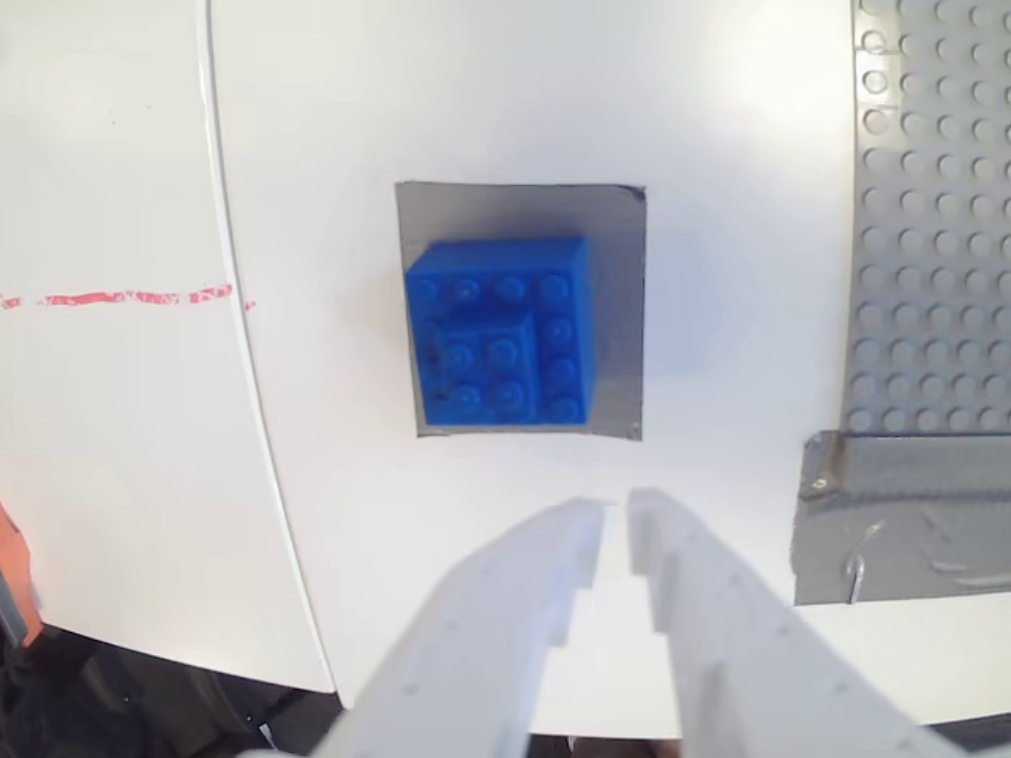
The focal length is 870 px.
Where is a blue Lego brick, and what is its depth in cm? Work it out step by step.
Location: (499, 307)
Edge pixels: (498, 240), (503, 425)
Apparent size = √((503 − 498)² + (425 − 240)²) = 185 px
Actual size ≈ 3.6 cm
Distance from the camera = focal length × actual size / apparent size = 870 × 3.6 / 185 = 16.9 cm
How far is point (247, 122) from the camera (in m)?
0.174
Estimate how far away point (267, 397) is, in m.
0.200
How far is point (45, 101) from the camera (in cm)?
17.8
